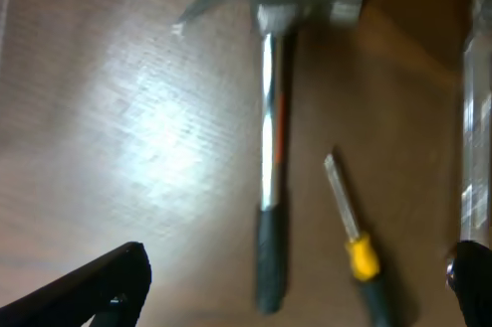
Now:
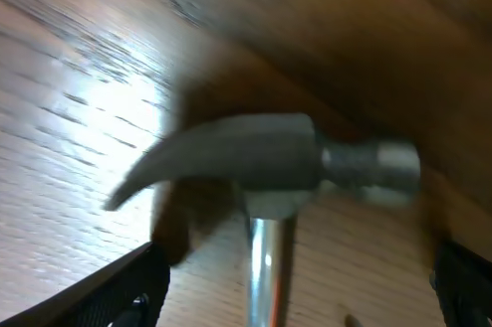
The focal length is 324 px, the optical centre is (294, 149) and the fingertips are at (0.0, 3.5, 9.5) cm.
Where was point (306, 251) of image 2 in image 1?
[302, 89]
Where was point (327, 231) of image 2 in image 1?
[316, 70]
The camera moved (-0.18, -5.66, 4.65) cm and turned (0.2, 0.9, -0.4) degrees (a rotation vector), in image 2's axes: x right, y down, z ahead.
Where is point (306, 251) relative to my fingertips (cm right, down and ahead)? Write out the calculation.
Match in image 1: (302, 89)
Lens distortion: small
With the camera's turn undone = (302, 89) rotated by (-0.2, -0.9, 0.4) degrees = (297, 90)
Shift in y = 90 − 251 = -161 px
Pixels from centre = 90 − 149 = -59 px
Depth = (focal length × move down − pixels from centre × move ahead) ÷ shift = (324 × (-5.66) − (-59) × 4.65) ÷ (-161) = (-1833.84 − (-274.35)) ÷ (-161) = -1559.49 ÷ (-161) = 9.7 cm
Right of the camera = (x − centre x) × depth ÷ focal length = (306 − 294) × 9.7 ÷ 324 = 0.4 cm
Down from the camera = (y − centre y) × depth ÷ focal length = (251 − 149) × 9.7 ÷ 324 = 3.1 cm
From the fingertips = (right, down, depth) − fingertips = (0.4, 3.1, 9.7) − (0.0, 3.5, 9.5) = (0.4, -0.4, 0.2) cm
Between the fingers? yes
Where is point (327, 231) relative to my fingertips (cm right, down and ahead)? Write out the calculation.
Match in image 1: (316, 70)
Lens distortion: small
With the camera's turn undone = (316, 70) rotated by (-0.2, -0.9, 0.4) degrees = (311, 71)
Shift in y = 71 − 231 = -160 px
Pixels from centre = 71 − 149 = -78 px
Depth = (focal length × move down − pixels from centre × move ahead) ÷ shift = (324 × (-5.66) − (-78) × 4.65) ÷ (-160) = (-1833.84 − (-362.7)) ÷ (-160) = -1471.14 ÷ (-160) = 9.2 cm
Right of the camera = (x − centre x) × depth ÷ focal length = (327 − 294) × 9.2 ÷ 324 = 0.9 cm
Down from the camera = (y − centre y) × depth ÷ focal length = (231 − 149) × 9.2 ÷ 324 = 2.3 cm
From the fingertips = (right, down, depth) − fingertips = (0.9, 2.3, 9.2) − (0.0, 3.5, 9.5) = (0.9, -1.2, -0.3) cm
Between the fingers? maybe
